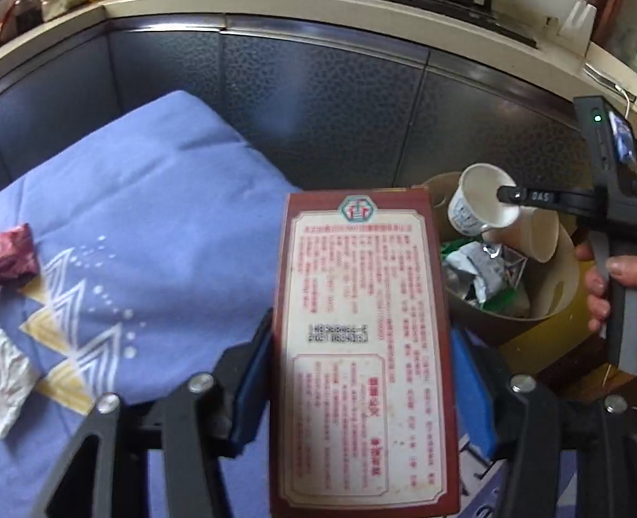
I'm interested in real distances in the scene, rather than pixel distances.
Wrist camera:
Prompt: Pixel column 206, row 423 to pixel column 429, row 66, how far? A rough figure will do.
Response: ~51 centimetres

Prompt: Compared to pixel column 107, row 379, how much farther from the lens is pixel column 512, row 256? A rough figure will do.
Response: ~16 centimetres

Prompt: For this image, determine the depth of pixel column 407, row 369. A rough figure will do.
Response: ~10 centimetres

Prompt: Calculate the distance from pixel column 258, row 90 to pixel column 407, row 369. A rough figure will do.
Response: ~60 centimetres

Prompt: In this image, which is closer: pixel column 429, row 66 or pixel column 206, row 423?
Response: Pixel column 206, row 423

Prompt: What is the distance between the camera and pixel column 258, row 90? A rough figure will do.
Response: ~56 centimetres

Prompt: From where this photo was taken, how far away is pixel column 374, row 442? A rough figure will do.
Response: ~9 centimetres

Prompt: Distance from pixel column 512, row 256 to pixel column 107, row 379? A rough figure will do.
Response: ~40 centimetres

